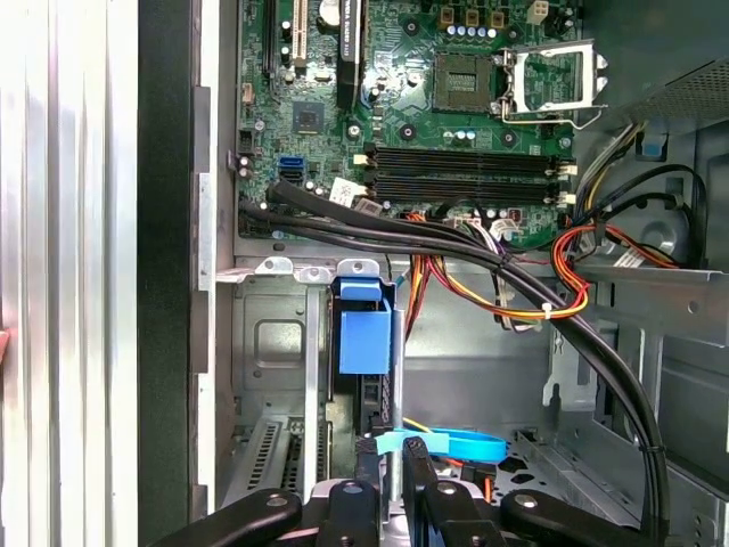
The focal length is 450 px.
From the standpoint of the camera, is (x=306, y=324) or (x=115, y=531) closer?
(x=306, y=324)

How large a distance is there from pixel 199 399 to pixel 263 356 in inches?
6.51

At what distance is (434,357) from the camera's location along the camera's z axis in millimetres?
352

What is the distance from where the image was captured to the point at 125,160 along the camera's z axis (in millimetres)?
325

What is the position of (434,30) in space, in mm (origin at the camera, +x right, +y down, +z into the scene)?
(50, -180, 323)

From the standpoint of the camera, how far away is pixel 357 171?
32.2cm

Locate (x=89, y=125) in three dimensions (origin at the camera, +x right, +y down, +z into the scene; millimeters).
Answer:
(-199, -110, 322)

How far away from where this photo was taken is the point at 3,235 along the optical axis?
1.056ft

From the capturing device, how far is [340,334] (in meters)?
0.190

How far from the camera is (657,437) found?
0.225 metres

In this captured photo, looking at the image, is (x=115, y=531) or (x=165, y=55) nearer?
(x=165, y=55)

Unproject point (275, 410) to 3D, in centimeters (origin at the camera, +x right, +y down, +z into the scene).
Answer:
(-6.8, 10.0, 34.0)

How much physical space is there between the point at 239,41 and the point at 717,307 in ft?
1.070

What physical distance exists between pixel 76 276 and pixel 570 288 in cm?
34.5

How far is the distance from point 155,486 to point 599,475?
0.894 ft

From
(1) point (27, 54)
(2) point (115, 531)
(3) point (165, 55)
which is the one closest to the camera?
(3) point (165, 55)

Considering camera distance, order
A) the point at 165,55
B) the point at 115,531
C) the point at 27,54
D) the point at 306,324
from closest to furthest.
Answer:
1. the point at 165,55
2. the point at 306,324
3. the point at 27,54
4. the point at 115,531

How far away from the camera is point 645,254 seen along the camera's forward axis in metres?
0.295

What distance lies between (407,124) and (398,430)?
220 millimetres

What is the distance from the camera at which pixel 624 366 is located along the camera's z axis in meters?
0.236

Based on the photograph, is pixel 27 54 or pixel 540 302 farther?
pixel 27 54

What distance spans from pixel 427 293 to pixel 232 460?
0.180 m

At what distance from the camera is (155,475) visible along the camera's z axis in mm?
166
